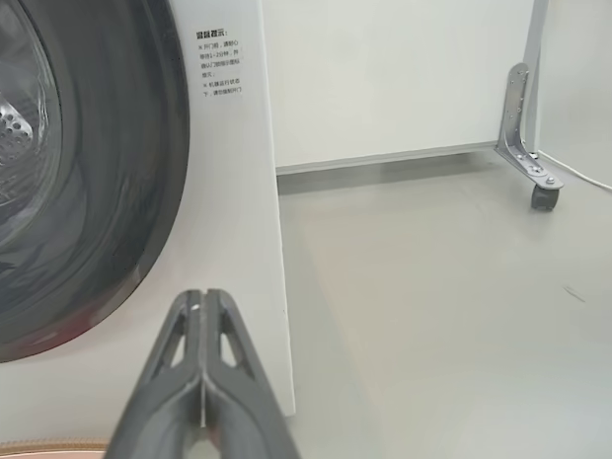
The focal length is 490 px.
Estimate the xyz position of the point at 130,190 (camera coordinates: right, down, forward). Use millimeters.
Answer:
(-141, -33, 384)

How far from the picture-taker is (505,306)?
812 millimetres

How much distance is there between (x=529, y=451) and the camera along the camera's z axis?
58.4 cm

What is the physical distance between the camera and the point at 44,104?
14.94 inches

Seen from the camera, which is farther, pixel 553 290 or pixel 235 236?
pixel 553 290

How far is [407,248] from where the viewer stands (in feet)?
3.203

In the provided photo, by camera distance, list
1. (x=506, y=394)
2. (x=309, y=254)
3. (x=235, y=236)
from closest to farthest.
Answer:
(x=235, y=236)
(x=506, y=394)
(x=309, y=254)

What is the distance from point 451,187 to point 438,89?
0.227m

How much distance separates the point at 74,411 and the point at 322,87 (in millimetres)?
765

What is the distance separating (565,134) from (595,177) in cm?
24.2

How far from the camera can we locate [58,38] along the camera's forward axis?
0.343m

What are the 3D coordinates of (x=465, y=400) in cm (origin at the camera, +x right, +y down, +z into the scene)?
(20.6, 22.3, 65.3)

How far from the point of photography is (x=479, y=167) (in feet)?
4.116

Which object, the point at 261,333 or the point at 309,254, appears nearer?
the point at 261,333

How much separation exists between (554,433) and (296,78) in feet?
2.448

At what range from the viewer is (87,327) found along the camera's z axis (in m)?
0.439

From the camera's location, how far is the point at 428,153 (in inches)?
44.75

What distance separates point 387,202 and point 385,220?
3.26 inches

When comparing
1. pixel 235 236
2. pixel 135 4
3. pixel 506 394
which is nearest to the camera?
pixel 135 4

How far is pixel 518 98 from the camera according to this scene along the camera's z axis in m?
1.112

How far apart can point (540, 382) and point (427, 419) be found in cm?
16.3

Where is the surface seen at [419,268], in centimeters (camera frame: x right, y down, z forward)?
(19.8, 7.2, 91.4)

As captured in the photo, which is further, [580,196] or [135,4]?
[580,196]
